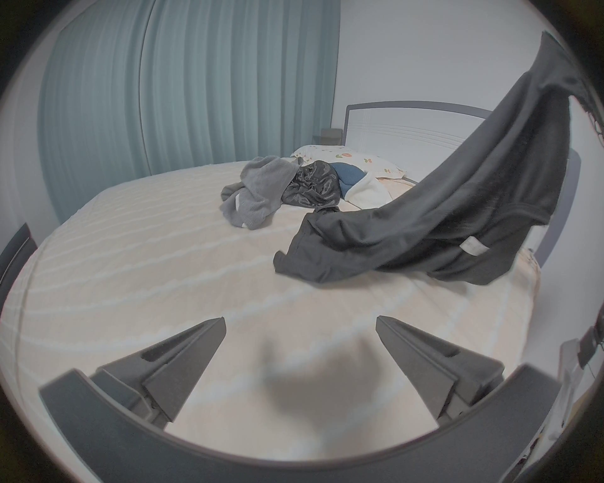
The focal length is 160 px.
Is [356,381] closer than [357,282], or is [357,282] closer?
[356,381]

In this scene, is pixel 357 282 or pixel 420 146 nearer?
pixel 357 282

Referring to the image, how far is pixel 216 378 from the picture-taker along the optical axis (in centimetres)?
11.6

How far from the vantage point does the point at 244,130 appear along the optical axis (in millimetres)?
1155

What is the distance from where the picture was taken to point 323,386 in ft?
0.39

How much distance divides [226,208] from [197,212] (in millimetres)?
109

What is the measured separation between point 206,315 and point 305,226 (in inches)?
8.75

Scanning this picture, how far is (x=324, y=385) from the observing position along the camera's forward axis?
12.0 centimetres

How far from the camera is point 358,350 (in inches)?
5.81

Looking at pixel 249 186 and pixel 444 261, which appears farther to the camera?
pixel 249 186

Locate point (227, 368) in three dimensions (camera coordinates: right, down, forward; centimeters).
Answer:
(-7.3, 12.5, 12.6)

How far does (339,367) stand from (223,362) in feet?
0.38

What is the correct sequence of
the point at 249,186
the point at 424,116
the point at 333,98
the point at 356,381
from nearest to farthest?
the point at 356,381
the point at 249,186
the point at 424,116
the point at 333,98

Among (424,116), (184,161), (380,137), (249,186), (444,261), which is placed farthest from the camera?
(184,161)

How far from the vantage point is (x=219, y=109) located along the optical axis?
0.98 metres

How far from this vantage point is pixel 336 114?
126.2cm

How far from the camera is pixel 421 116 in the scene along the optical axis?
1.874ft

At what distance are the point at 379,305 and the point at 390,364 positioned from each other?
0.08 meters

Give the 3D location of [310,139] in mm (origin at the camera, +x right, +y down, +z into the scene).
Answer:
(87, -1027, 1469)

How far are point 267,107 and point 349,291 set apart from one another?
152.3cm

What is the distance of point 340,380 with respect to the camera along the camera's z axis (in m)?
0.12

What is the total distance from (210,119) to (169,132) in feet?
1.20

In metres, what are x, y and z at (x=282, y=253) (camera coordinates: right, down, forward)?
(-0.029, 0.019, 0.256)
